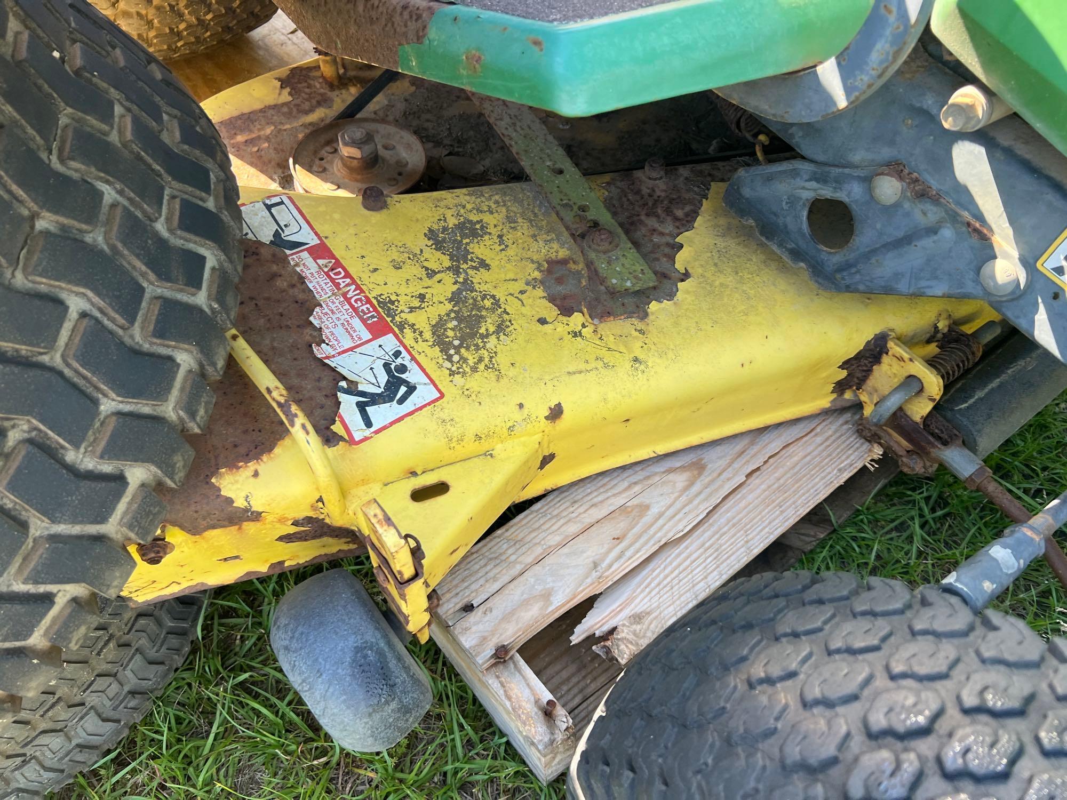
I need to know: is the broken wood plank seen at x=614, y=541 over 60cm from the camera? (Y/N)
Y
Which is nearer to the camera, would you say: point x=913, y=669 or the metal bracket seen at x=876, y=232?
The closer one is point x=913, y=669.
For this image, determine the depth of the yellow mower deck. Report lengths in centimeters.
Around 109.8cm.
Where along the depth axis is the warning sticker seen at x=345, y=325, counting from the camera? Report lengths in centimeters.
Roughly 110.4cm from the viewpoint.
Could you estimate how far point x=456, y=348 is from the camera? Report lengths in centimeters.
I'd say 110.9cm.
